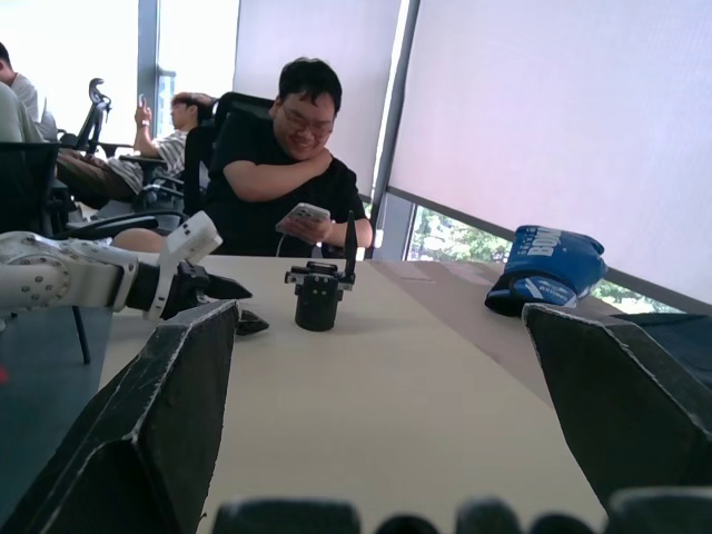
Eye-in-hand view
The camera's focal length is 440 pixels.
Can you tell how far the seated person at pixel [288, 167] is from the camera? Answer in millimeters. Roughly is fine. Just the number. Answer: 1211
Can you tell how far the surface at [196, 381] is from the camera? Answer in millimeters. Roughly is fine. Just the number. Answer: 74
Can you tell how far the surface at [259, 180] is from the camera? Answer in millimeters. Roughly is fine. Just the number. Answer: 1173
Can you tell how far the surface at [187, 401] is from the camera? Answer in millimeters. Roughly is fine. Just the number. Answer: 70
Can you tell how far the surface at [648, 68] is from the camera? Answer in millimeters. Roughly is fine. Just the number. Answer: 904
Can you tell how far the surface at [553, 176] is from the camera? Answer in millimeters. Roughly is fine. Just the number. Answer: 1096
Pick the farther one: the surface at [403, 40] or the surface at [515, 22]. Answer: surface at [403, 40]
